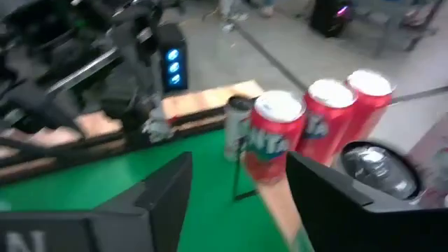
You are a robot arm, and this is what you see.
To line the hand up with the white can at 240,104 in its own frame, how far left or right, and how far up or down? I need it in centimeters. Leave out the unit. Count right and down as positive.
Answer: [2.4, 6.6]
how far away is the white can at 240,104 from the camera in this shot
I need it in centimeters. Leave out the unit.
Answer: 44.8
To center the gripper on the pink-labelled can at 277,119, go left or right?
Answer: right
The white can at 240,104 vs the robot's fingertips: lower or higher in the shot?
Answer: higher
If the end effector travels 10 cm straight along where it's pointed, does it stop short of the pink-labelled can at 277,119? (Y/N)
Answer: Y
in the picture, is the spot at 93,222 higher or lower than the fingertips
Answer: lower
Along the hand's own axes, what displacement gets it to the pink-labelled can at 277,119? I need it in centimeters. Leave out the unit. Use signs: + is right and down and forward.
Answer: [4.8, 2.6, 13.6]
